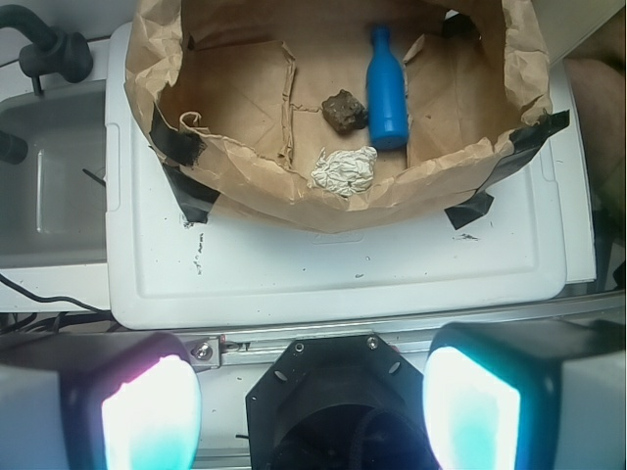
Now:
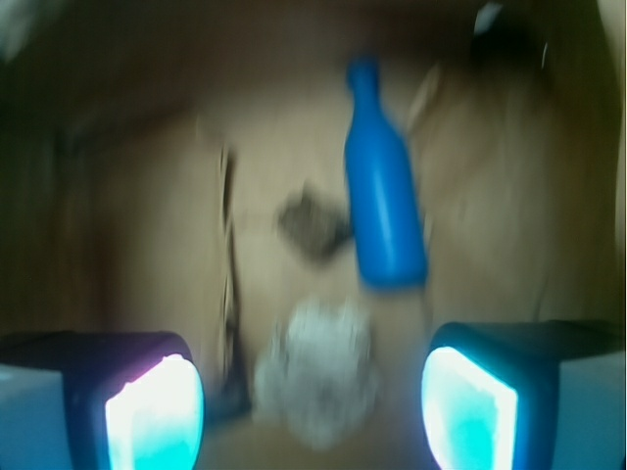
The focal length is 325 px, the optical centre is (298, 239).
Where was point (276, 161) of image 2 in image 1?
[324, 76]
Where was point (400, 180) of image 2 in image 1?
[397, 87]
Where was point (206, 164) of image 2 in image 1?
[280, 72]
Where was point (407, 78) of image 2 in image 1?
[405, 40]
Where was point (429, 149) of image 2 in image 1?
[413, 80]
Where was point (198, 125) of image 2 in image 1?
[277, 48]
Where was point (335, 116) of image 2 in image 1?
[362, 55]
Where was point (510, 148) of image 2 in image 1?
[458, 86]
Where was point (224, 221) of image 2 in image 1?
[289, 107]
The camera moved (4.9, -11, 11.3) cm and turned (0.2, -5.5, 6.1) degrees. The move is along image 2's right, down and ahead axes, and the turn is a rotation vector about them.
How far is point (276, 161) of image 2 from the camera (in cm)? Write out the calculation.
Same point in image 1: (324, 76)
Lens distortion: small
Corrected for the turn = (324, 76) rotated by (-0.2, 5.5, -6.1) degrees = (338, 72)
Disparity in y = 72 - 161 = -89 px
Pixels from centre = 72 - 239 = -167 px
Depth = (focal length × move down - pixels from centre × move ahead) / disparity = (325 × (-11) - (-167) × 11.3) / (-89) = (-3575 - (-1887.1)) / (-89) = -1687.9 / (-89) = 19.0 cm
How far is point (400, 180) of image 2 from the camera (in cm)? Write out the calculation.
Same point in image 1: (397, 87)
Lens distortion: small
Corrected for the turn = (397, 87) rotated by (-0.2, 5.5, -6.1) degrees = (414, 72)
Disparity in y = 72 - 180 = -108 px
Pixels from centre = 72 - 239 = -167 px
Depth = (focal length × move down - pixels from centre × move ahead) / disparity = (325 × (-11) - (-167) × 11.3) / (-108) = (-3575 - (-1887.1)) / (-108) = -1687.9 / (-108) = 15.6 cm
